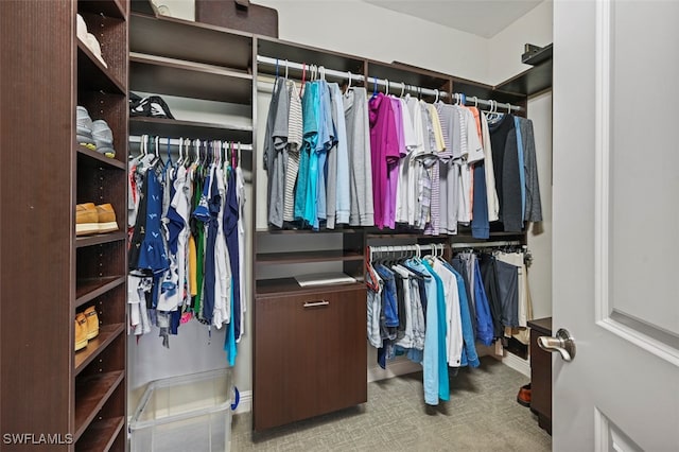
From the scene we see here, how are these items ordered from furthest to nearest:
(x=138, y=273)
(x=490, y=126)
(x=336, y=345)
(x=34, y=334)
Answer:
1. (x=490, y=126)
2. (x=336, y=345)
3. (x=138, y=273)
4. (x=34, y=334)

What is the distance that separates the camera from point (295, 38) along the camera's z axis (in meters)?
1.91

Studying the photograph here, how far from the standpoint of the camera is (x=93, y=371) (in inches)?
42.4

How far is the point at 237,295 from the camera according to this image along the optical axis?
1.48m

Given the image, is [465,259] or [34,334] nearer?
[34,334]

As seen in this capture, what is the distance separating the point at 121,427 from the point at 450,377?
200cm

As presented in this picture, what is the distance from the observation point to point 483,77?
2502 millimetres

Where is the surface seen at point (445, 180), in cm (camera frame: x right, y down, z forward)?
(65, -28, 179)

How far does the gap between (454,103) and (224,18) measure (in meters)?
1.50

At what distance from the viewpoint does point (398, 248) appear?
1898 millimetres

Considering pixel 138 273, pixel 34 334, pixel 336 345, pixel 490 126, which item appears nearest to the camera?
pixel 34 334

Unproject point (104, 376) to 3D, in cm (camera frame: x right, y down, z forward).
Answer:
(-86, 55, 106)

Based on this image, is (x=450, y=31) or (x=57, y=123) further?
(x=450, y=31)

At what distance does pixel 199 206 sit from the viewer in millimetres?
1376

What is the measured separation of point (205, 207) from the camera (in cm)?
138

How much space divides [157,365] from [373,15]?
273cm

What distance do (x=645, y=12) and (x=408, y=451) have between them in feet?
6.01

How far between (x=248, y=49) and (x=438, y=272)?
66.5 inches

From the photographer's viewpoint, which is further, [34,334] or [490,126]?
[490,126]

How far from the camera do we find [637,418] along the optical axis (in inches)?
18.0

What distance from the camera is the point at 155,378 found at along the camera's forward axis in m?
1.71

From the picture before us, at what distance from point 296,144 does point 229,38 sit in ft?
2.11

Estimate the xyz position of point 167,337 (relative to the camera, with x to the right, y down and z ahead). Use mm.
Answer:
(-877, 569, 1479)
